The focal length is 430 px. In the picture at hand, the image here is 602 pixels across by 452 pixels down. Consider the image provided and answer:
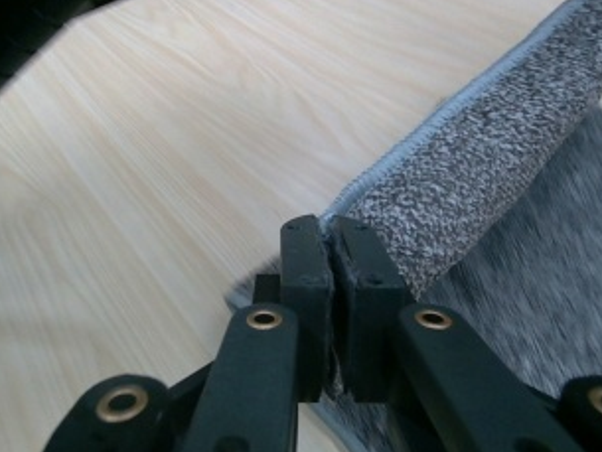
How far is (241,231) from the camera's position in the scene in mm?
233

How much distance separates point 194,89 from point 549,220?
245 mm

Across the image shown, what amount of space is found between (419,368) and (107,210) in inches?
9.02

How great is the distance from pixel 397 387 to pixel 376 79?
0.269 m

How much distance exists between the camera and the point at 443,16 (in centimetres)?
35.1

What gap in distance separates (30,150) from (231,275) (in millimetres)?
181

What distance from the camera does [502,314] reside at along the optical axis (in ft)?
0.641

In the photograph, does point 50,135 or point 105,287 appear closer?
point 105,287

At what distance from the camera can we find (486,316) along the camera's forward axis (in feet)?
0.639

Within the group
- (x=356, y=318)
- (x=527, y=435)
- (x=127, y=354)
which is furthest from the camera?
(x=127, y=354)

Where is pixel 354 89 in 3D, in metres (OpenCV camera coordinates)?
(0.037, -0.095, 0.301)

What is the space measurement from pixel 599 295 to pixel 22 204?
31.6 centimetres

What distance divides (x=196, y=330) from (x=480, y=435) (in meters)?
0.168

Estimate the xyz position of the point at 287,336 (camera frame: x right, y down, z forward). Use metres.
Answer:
(-0.002, 0.018, 0.068)

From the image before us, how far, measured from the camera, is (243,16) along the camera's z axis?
0.372 meters

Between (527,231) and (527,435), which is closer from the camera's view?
(527,435)

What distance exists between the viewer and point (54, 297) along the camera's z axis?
0.216m

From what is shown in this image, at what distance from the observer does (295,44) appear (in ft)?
1.116

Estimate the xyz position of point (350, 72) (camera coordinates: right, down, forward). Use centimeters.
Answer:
(3.6, -11.3, 31.4)

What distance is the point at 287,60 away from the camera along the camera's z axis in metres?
0.328

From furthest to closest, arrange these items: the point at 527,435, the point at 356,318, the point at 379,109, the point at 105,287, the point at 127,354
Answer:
the point at 379,109, the point at 105,287, the point at 127,354, the point at 356,318, the point at 527,435

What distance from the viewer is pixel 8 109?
315 mm

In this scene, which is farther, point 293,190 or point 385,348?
point 293,190
